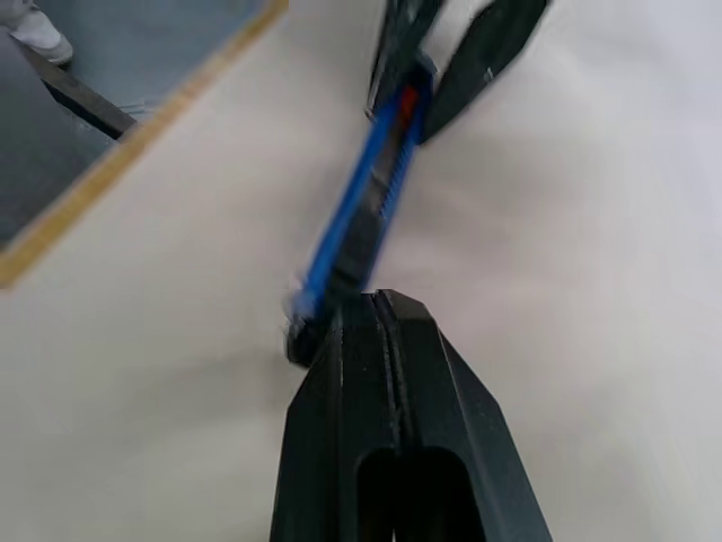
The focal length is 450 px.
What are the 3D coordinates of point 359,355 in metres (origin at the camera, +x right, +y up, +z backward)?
(0.001, -0.013, -0.068)

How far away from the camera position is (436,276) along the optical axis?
121 mm

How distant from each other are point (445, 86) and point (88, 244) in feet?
0.34

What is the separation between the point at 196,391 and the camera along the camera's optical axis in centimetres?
9.5

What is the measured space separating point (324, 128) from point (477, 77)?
1.86 inches

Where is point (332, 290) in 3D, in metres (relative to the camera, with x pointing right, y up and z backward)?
(-0.005, -0.005, -0.103)

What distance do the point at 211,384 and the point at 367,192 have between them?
0.06 metres

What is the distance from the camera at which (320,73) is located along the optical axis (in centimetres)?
12.9

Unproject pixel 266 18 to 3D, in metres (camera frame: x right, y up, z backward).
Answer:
(-0.026, 0.075, -0.133)

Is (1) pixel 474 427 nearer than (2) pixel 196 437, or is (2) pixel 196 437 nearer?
(1) pixel 474 427

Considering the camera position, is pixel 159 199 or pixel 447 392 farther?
pixel 159 199

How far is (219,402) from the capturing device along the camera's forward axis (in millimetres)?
95

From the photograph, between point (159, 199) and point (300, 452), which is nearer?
point (300, 452)

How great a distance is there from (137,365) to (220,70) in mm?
82

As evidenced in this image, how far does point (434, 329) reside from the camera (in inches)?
2.89

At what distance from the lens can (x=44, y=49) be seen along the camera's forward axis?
0.85 metres

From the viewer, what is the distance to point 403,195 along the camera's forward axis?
0.12 metres

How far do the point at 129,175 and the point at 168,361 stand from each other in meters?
0.04

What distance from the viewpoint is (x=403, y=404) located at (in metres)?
0.06

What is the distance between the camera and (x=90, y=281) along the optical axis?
0.310 ft

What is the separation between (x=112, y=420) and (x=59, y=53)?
1.04m
